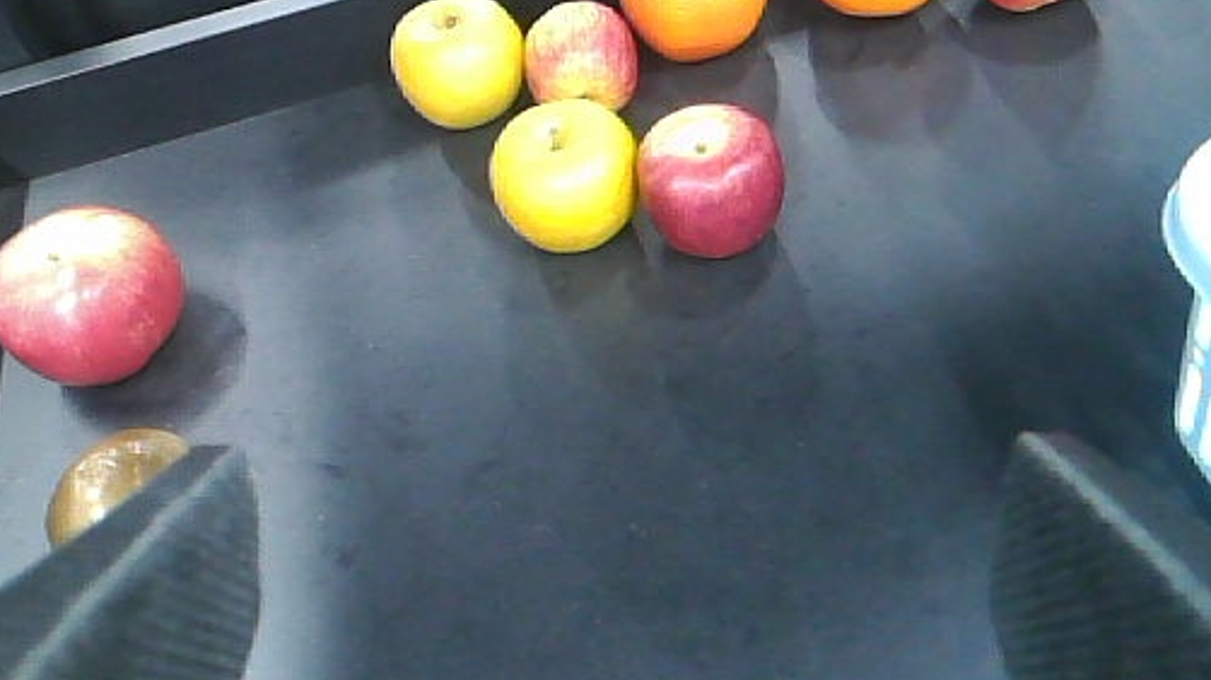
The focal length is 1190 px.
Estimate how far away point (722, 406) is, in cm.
58.1
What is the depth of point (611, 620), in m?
0.515
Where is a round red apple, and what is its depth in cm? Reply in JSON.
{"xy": [83, 290], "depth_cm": 60.1}
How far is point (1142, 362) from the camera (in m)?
0.564
